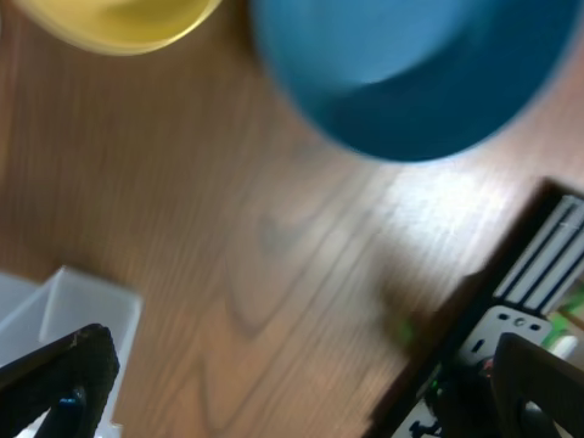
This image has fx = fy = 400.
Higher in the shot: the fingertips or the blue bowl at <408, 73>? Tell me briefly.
The blue bowl at <408, 73> is higher in the shot.

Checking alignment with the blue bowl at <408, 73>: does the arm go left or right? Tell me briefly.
To center on the blue bowl at <408, 73>, the arm must translate right.

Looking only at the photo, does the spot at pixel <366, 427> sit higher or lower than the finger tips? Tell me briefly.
The spot at pixel <366, 427> is lower in the photo.

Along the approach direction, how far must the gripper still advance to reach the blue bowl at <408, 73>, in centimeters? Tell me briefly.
The approach-axis offset between the TCP and the blue bowl at <408, 73> is 21.0 cm.

